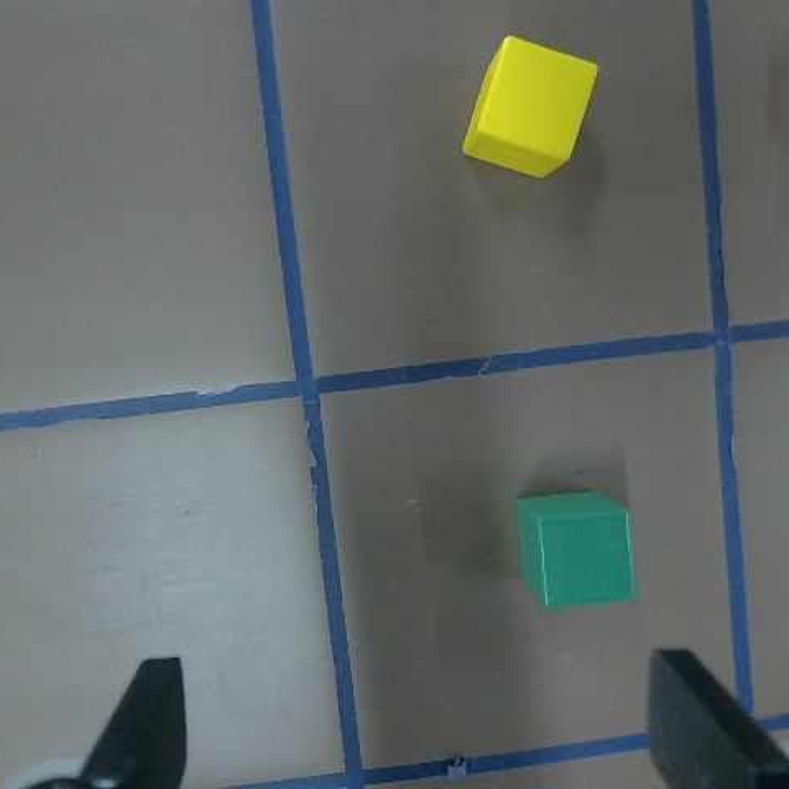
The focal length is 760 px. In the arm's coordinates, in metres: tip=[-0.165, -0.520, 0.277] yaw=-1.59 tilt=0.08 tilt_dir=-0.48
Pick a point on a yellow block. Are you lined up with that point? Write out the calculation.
Yellow block: at (535, 94)
Going straight down, the gripper lands at: (360, 475)
Error right in the picture ≈ 0.088 m
Error up in the picture ≈ 0.197 m
Picture right, in the arm's axes = (cos(yaw), sin(yaw)) = (cos(-1.59), sin(-1.59)) = (-0.019, -1.000)
Picture up, in the arm's axes = (-sin(yaw), cos(yaw)) = (1.000, -0.019)
Move = error right × picture right + error up × picture up = 0.088 × (-0.019, -1.000) + 0.197 × (1.000, -0.019) = (0.195, -0.092) m
New position = tip + move = (-0.165, -0.520) + (0.195, -0.092) = (0.030, -0.612) m
Length of the move = √(0.195² + (-0.092)²) = 0.216 m
Lined up (within 0.02 m)? 0.216 ≥ 0.02, so no
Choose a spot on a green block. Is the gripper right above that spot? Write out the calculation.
Green block: at (574, 541)
Going straight down, the gripper lands at: (360, 475)
Error right in the picture ≈ 0.110 m
Error up in the picture ≈ -0.030 m
Picture right, in the arm's axes = (cos(yaw), sin(yaw)) = (cos(-1.59), sin(-1.59)) = (-0.019, -1.000)
Picture up, in the arm's axes = (-sin(yaw), cos(yaw)) = (1.000, -0.019)
Move = error right × picture right + error up × picture up = 0.110 × (-0.019, -1.000) + (-0.030) × (1.000, -0.019) = (-0.032, -0.109) m
New position = tip + move = (-0.165, -0.520) + (-0.032, -0.109) = (-0.197, -0.629) m
Length of the move = √((-0.032)² + (-0.109)²) = 0.114 m
Lined up (within 0.02 m)? 0.114 ≥ 0.02, so no
